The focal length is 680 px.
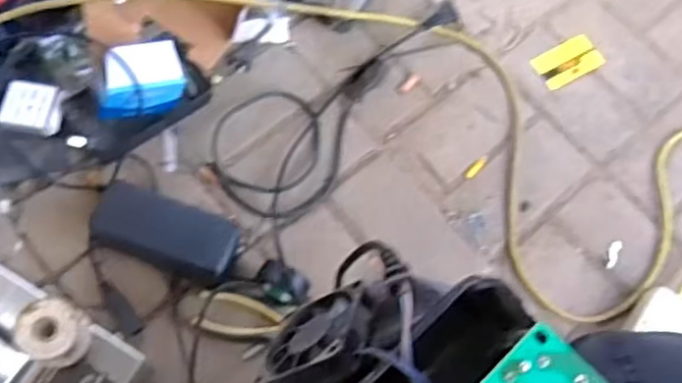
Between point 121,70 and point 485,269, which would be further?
point 485,269

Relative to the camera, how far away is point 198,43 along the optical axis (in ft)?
2.713

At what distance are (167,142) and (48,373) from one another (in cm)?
30.6

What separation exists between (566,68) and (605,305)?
0.322m

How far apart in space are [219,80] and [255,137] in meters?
0.090

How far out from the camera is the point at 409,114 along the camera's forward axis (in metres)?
0.866

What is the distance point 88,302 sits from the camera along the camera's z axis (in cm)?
72.5

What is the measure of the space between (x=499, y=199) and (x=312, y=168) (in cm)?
22.9

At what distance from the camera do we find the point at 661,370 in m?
0.361

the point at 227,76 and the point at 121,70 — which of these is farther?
the point at 227,76

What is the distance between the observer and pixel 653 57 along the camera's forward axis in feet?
3.117

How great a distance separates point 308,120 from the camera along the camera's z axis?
2.734ft

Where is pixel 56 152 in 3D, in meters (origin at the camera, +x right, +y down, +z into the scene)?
(-0.333, -0.045, 0.779)

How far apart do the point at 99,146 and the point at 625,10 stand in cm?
73.0

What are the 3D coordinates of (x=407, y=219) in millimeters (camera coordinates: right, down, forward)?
(77, 34, 808)

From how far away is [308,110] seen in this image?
2.751 feet

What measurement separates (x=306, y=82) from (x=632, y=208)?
1.399 ft

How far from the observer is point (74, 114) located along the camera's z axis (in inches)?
31.20

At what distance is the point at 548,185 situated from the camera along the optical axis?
84.1 centimetres

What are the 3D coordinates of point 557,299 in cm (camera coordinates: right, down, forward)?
(24.8, 12.5, 78.9)
